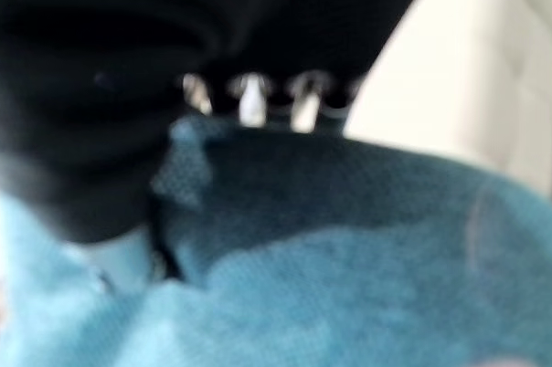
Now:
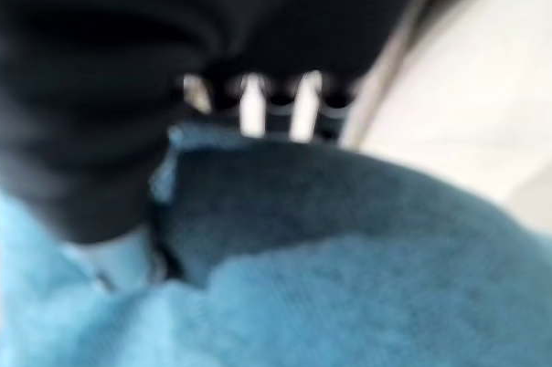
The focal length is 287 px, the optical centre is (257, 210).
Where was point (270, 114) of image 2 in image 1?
on the gripper
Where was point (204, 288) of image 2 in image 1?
moved
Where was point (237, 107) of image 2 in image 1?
on the gripper
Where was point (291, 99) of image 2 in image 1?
on the gripper
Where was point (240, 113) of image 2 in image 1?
on the gripper
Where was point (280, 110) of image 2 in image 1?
on the gripper
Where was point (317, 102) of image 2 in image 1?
on the gripper
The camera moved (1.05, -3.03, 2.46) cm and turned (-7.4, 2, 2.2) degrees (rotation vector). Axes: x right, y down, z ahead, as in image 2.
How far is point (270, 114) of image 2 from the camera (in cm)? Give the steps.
In image 1: it moves with the camera, so can't triangulate
Depth ≈ 11.3 cm
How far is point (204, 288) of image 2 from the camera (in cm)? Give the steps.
In image 1: it moved, so can't triangulate
Depth ≈ 8.9 cm
